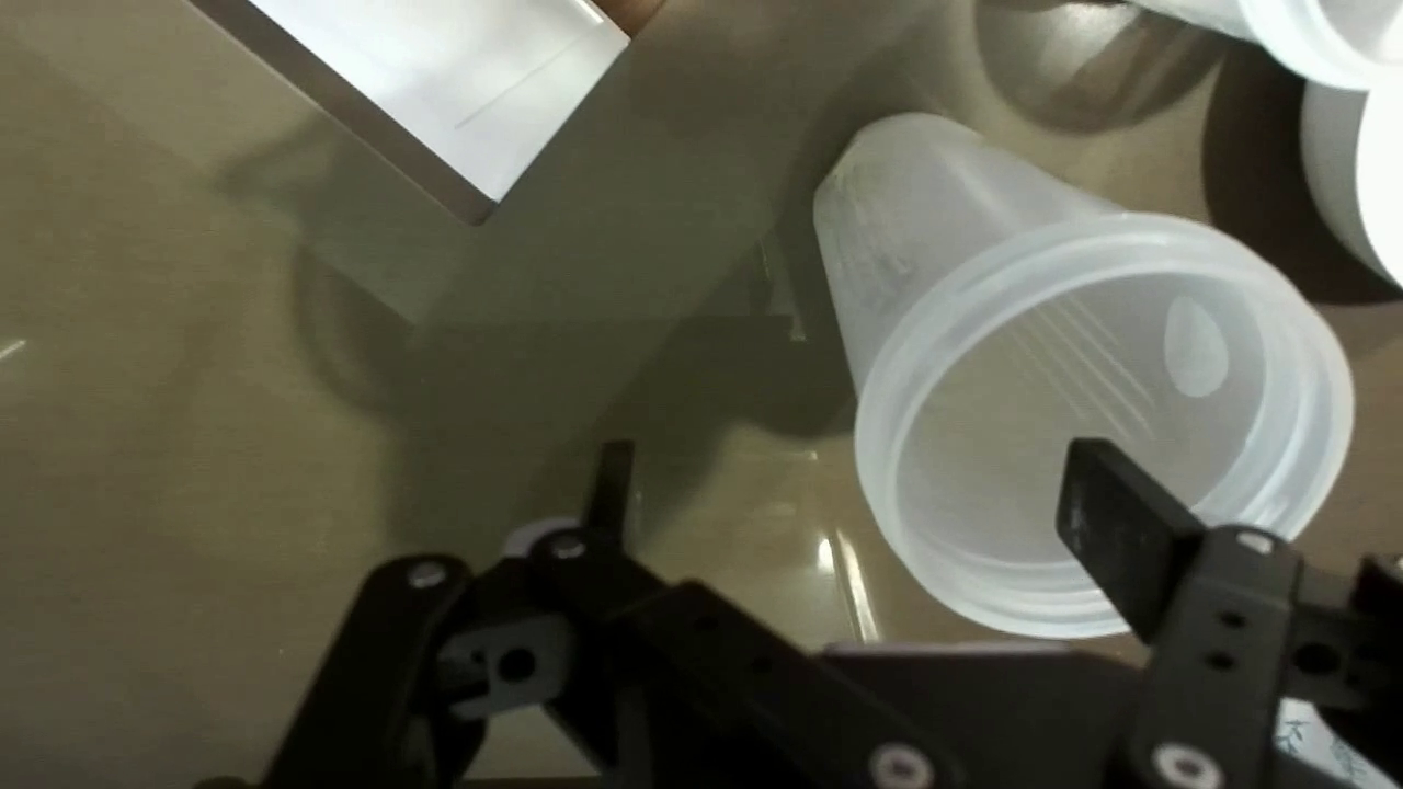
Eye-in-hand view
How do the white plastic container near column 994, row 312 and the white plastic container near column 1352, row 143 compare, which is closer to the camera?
white plastic container near column 994, row 312

